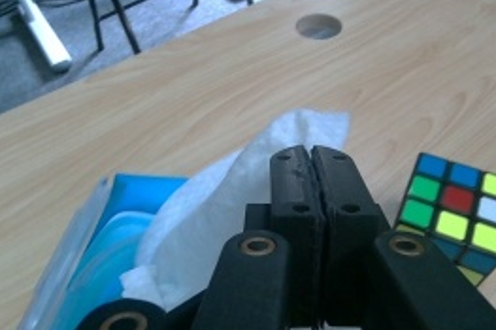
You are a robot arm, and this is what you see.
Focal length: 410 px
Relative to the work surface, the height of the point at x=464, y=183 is 2 in.
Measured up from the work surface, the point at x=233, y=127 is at 0 in.
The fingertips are 6 in off the work surface.
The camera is 10 in above the work surface.
